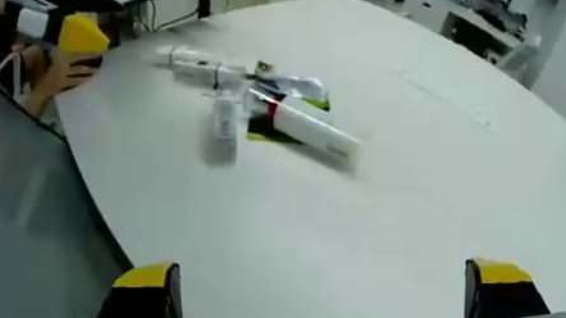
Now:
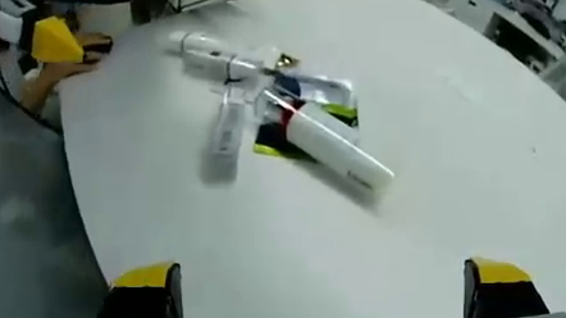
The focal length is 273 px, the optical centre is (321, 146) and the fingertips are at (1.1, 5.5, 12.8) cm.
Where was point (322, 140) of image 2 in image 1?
[303, 124]
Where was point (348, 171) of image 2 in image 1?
[327, 145]
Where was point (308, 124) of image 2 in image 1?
[290, 113]
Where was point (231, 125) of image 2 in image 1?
[227, 117]
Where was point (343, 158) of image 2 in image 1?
[322, 136]
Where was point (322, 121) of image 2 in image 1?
[301, 109]
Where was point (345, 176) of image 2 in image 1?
[324, 150]
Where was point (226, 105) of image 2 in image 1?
[220, 102]
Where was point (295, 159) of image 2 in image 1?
[281, 142]
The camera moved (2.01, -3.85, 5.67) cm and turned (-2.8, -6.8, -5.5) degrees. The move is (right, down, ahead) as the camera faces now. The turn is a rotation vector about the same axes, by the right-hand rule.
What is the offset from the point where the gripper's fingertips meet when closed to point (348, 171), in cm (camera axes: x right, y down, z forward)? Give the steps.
Same point in image 1: (327, 145)
Lens distortion: small
Corrected for the turn = (327, 145) rotated by (2.8, 6.8, 5.5) degrees = (360, 134)
Disparity in y = 134 - 171 = -37 px
Pixels from centre = 134 - 146 = -12 px
Depth = (focal length * move down - pixels from centre * move ahead) / disparity = (273 * (-3.85) - (-12) * 5.67) / (-37) = (-1051.05 - (-68.04)) / (-37) = -983.01 / (-37) = 26.6 cm
Right of the camera = (x - centre x) * depth / focal length = (348 - 321) * 26.6 / 273 = 2.6 cm
Down from the camera = (y - centre y) * depth / focal length = (171 - 146) * 26.6 / 273 = 2.4 cm
Offset = (right, down, depth) - fingertips = (2.6, 2.4, 26.6) - (1.1, 5.5, 12.8) = (1.5, -3.1, 13.8) cm
Would closing now pinch that exact spot? no
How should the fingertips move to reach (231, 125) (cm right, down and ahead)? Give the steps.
Same point in image 1: (227, 117)
Lens distortion: small
Corrected for the turn = (227, 117) rotated by (2.8, 6.8, 5.5) degrees = (265, 97)
Disparity in x = 265 - 231 = 34 px
Pixels from centre = 265 - 321 = -56 px
Depth = (focal length * move right - pixels from centre * move ahead) / disparity = (273 * 2.01 - (-56) * 5.67) / 34 = (548.73 - (-317.52)) / 34 = 866.25 / 34 = 25.5 cm
Right of the camera ≈ -8.8 cm
Down from the camera ≈ -2.1 cm
Offset = (right, down, depth) - fingertips = (-8.8, -2.1, 25.5) - (1.1, 5.5, 12.8) = (-9.9, -7.6, 12.7) cm
Would closing now pinch that exact spot? no
